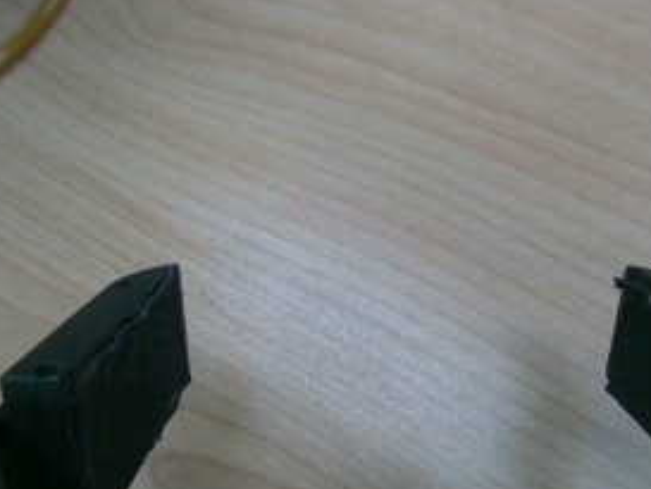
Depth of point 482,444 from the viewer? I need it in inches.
about 4.3in

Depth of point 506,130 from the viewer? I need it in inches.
about 5.6in

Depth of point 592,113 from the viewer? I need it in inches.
about 5.6in

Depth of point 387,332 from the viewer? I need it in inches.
about 4.7in

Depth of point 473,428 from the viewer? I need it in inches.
about 4.3in

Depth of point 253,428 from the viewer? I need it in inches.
about 4.5in

